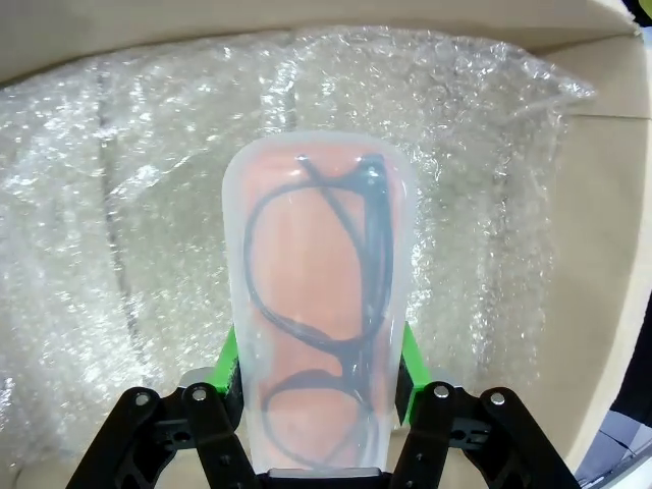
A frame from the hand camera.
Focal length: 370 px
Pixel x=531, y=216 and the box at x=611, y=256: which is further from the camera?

pixel x=531, y=216

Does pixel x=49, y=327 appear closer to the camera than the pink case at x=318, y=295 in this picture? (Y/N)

N

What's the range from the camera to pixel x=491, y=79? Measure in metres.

0.143 metres

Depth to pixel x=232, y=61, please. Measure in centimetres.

14.0 centimetres

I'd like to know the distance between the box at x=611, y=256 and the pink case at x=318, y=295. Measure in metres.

0.129 metres

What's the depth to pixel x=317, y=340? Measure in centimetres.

11.4 centimetres

